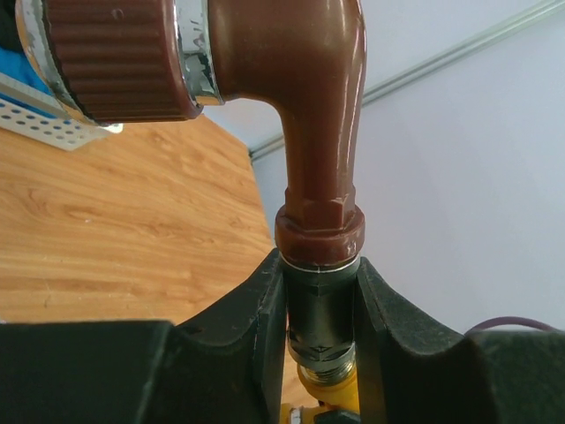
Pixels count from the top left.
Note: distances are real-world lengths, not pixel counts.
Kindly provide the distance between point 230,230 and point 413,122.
Straight-line distance, point 230,230 to point 413,122: 54.4 centimetres.
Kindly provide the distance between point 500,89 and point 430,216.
Straight-line distance, point 500,89 to point 430,216: 35.8 centimetres.
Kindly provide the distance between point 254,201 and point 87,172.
Straight-line distance, point 254,201 to point 87,172: 48.3 centimetres.
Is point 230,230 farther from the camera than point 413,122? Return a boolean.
false
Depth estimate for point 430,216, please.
From the lens, point 430,216 is about 89.0 centimetres away.
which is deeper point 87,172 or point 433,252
Checking point 87,172 against point 433,252, the farther from the camera turns out to be point 433,252.
